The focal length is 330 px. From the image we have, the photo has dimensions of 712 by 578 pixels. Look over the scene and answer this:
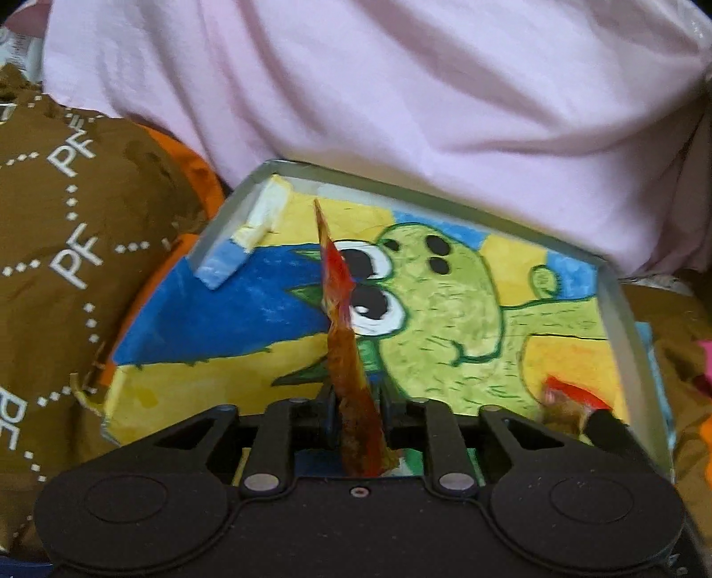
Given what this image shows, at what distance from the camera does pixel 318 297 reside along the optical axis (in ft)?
0.73

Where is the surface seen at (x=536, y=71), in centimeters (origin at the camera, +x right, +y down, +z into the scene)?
(15.0, -20.0, 20.1)

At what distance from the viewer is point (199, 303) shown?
187mm

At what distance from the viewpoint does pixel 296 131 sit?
23.5 centimetres

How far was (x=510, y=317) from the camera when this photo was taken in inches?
9.64

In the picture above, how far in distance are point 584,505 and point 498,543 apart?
1.9 cm

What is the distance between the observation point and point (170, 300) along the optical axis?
0.17 metres

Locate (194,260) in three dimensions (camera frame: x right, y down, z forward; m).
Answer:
(-0.102, -0.028, 0.185)

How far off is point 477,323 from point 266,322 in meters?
0.15

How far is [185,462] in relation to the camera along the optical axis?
63 millimetres

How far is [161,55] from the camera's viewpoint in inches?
7.00

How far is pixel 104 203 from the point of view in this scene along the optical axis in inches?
5.91

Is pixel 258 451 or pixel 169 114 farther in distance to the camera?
pixel 169 114

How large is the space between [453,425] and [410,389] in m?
0.11

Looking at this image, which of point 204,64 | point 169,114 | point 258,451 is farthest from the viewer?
point 169,114

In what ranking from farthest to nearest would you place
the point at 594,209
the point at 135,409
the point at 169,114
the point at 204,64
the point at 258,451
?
the point at 594,209 → the point at 169,114 → the point at 204,64 → the point at 135,409 → the point at 258,451

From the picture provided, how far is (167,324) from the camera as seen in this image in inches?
6.34

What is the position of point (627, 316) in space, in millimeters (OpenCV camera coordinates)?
(249, 10, 236)

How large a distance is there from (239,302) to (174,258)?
0.06 m

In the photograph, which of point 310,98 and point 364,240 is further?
point 364,240

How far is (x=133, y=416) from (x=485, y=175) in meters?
0.29

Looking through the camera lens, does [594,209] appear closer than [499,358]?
No

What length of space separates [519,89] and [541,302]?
0.19m
